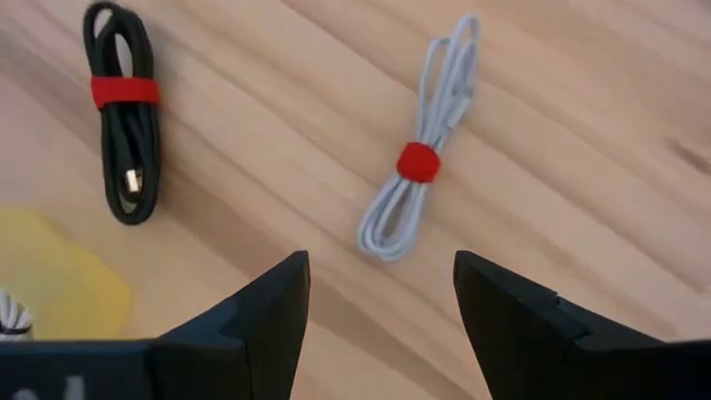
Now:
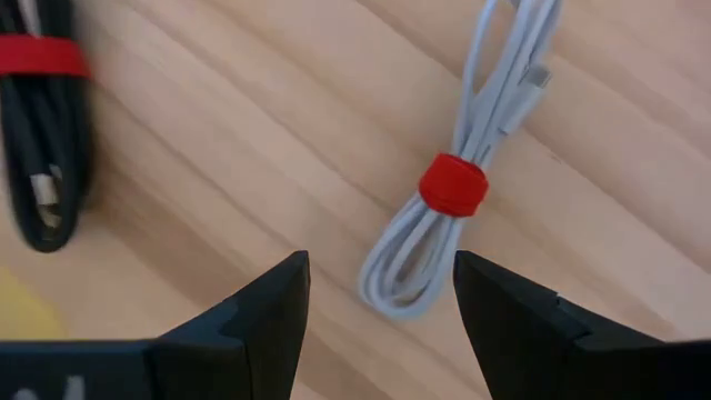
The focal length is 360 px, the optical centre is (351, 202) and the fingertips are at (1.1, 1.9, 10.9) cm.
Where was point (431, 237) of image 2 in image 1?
[406, 202]
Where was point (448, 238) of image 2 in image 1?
[416, 199]
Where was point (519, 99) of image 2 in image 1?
[456, 105]
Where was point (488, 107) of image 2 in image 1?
[435, 110]
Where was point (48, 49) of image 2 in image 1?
[134, 85]
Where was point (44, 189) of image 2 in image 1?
[133, 181]
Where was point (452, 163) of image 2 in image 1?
[415, 147]
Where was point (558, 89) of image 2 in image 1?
[487, 102]
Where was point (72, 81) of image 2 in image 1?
[152, 106]
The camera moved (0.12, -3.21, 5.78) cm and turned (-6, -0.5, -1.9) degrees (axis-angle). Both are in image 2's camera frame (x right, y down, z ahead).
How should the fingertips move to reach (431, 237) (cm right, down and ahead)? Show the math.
In image 1: (406, 202)
Lens distortion: small
With the camera's turn undone = (406, 202) rotated by (6, 0.5, 1.9) degrees = (410, 166)
Shift in y = 166 - 237 = -71 px
Pixels from centre = 166 - 202 = -36 px
Depth = (focal length · move down - pixels from centre · move ahead) / shift = (360 · (-3.21) - (-36) · 5.78) / (-71) = (-1155.6 - (-208.08)) / (-71) = -947.52 / (-71) = 13.3 cm
Right of the camera = (x - centre x) · depth / focal length = (431 - 351) · 13.3 / 360 = 3.0 cm
Down from the camera = (y - centre y) · depth / focal length = (237 - 202) · 13.3 / 360 = 1.3 cm
From the fingertips = (right, down, depth) - fingertips = (3.0, 1.3, 13.3) - (1.1, 1.9, 10.9) = (1.9, -0.6, 2.4) cm
Between the fingers? no
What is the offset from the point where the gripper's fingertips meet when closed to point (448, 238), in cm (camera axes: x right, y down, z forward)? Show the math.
In image 1: (416, 199)
Lens distortion: small
With the camera's turn undone = (416, 199) rotated by (6, 0.5, 1.9) degrees = (420, 163)
Shift in y = 163 - 238 = -75 px
Pixels from centre = 163 - 202 = -39 px
Depth = (focal length · move down - pixels from centre · move ahead) / shift = (360 · (-3.21) - (-39) · 5.78) / (-75) = (-1155.6 - (-225.42)) / (-75) = -930.18 / (-75) = 12.4 cm
Right of the camera = (x - centre x) · depth / focal length = (448 - 351) · 12.4 / 360 = 3.3 cm
Down from the camera = (y - centre y) · depth / focal length = (238 - 202) · 12.4 / 360 = 1.2 cm
From the fingertips = (right, down, depth) - fingertips = (3.3, 1.2, 12.4) - (1.1, 1.9, 10.9) = (2.2, -0.7, 1.5) cm
Between the fingers? no
